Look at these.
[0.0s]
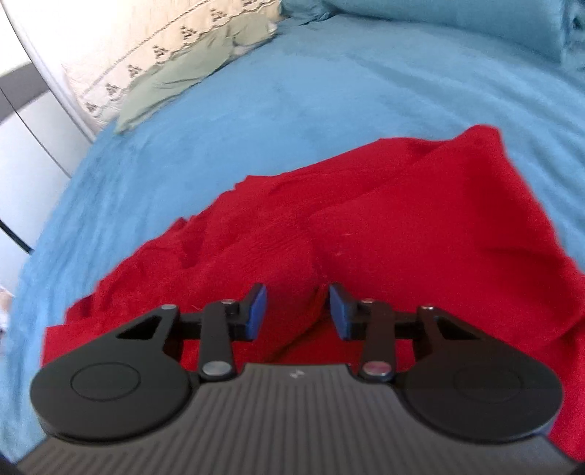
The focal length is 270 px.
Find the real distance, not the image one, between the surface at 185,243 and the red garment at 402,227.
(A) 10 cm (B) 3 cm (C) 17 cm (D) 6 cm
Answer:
(C) 17 cm
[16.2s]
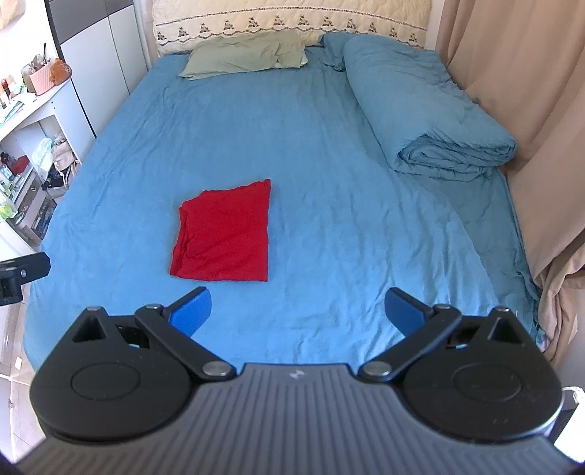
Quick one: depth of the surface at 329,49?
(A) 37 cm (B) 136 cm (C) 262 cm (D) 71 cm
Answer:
(B) 136 cm
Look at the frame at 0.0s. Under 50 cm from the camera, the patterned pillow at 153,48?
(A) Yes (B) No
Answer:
(B) No
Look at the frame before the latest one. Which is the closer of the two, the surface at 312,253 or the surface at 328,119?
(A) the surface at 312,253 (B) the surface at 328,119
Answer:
(A) the surface at 312,253
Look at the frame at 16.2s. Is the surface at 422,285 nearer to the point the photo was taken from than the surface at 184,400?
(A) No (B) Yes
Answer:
(A) No
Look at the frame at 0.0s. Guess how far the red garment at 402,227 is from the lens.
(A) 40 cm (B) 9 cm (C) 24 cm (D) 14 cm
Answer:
(D) 14 cm
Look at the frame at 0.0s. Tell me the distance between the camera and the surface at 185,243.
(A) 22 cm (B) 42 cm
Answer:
(A) 22 cm
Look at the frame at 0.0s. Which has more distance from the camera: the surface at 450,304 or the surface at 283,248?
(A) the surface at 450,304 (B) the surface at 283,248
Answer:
(B) the surface at 283,248
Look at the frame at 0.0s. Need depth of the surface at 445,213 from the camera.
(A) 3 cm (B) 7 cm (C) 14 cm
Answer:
(C) 14 cm
